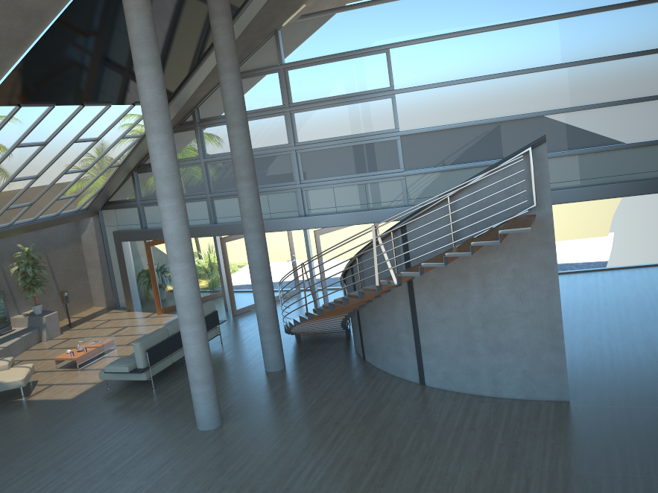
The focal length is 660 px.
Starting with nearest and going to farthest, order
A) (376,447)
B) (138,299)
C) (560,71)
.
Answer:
(376,447) < (560,71) < (138,299)

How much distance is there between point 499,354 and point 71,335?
37.5 ft

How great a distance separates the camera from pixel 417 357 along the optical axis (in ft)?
33.9

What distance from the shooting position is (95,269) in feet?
63.1

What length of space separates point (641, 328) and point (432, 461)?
18.3 ft

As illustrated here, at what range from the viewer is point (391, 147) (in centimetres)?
1451

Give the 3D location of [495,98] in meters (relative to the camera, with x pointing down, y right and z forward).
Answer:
(-3.08, 3.46, 13.80)

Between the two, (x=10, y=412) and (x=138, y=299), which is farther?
(x=138, y=299)

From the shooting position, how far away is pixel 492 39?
1359 centimetres

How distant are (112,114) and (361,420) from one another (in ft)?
26.5

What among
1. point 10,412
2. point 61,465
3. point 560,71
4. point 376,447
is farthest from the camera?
point 560,71

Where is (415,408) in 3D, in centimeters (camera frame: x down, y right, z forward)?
(233, 124, 959)

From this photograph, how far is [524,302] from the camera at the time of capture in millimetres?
9101

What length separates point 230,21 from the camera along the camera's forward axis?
11.0m

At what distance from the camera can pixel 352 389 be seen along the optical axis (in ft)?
34.7

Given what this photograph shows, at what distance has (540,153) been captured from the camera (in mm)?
8626

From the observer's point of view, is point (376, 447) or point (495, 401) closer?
point (376, 447)

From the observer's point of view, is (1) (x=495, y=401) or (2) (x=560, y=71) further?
(2) (x=560, y=71)

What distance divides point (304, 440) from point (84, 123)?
7.80 m

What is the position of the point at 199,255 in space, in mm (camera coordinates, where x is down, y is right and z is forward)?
(235, -3574, 18134)

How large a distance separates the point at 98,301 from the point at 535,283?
14.3 meters

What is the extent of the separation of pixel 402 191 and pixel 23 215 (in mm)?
8881

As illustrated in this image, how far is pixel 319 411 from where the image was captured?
9.93 meters
